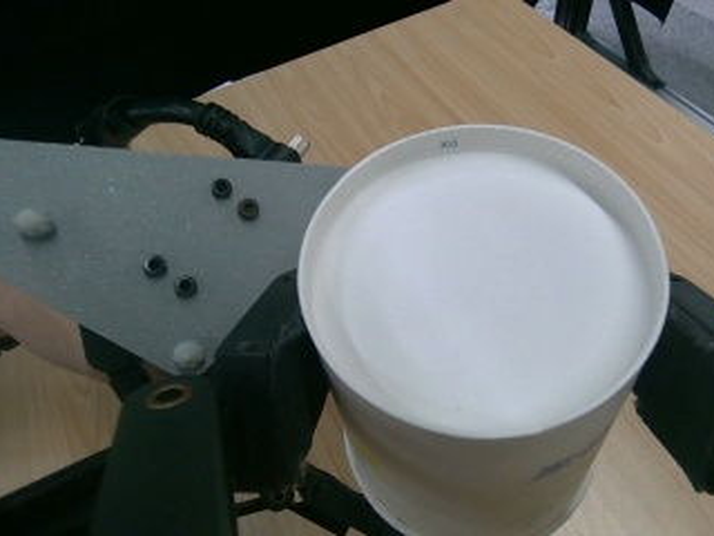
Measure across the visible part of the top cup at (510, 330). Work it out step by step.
True size: about 5.1 cm
Opposite edges: (311, 330), (661, 330)
Size in pixels = 661 - 311 = 350 px
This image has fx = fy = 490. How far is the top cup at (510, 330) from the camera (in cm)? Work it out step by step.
Distance from the camera = focal length * true size / size in pixels = 490 * 5.1 / 350 = 7.1 cm
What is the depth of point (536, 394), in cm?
6.8
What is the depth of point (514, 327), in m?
0.074
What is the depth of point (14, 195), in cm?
9.1
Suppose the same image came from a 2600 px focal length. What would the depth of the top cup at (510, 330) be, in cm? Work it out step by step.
Distance from the camera = focal length * true size / size in pixels = 2600 * 5.1 / 350 = 37.9 cm
